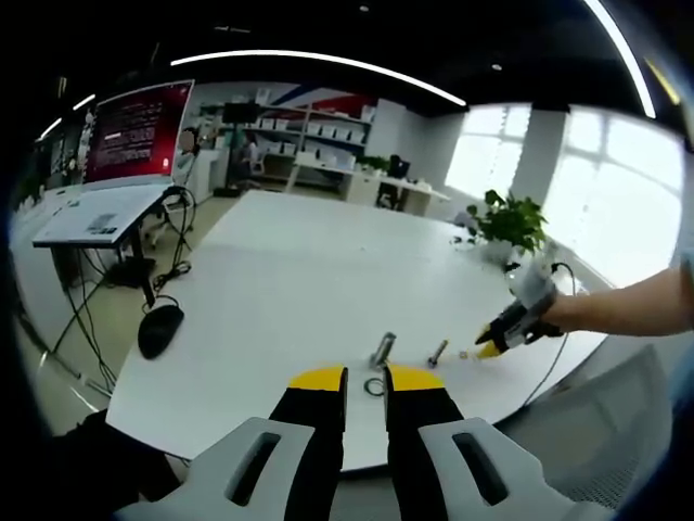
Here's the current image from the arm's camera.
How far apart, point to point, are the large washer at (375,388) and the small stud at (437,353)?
approx. 0.13 m
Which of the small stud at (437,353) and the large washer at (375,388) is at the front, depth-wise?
the large washer
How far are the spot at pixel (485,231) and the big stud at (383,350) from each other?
approx. 0.87 m
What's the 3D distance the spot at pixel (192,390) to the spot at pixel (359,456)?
approx. 0.23 m
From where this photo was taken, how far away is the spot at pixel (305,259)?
approx. 0.59 m
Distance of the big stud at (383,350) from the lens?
approx. 0.33 m
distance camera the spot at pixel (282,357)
approx. 0.31 m
